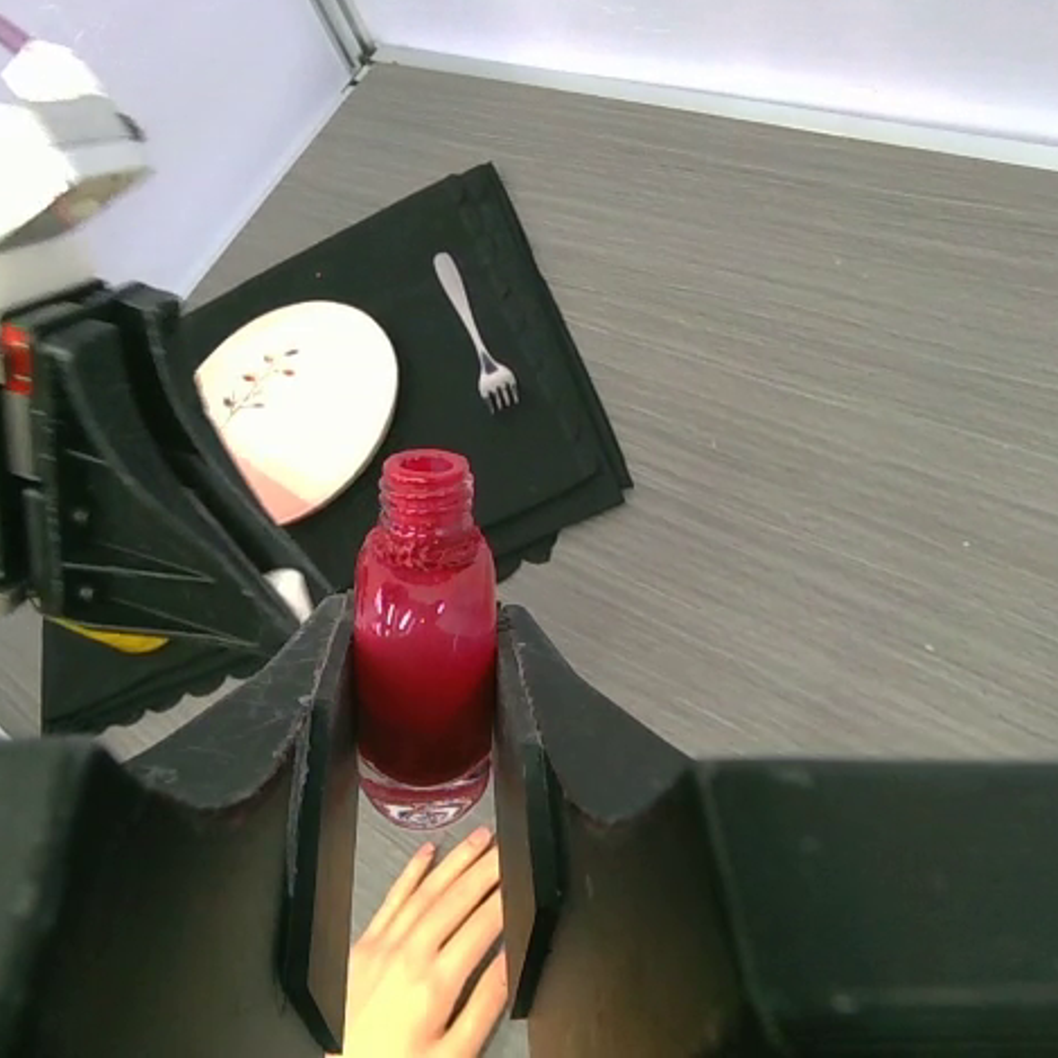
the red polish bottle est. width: 19 mm
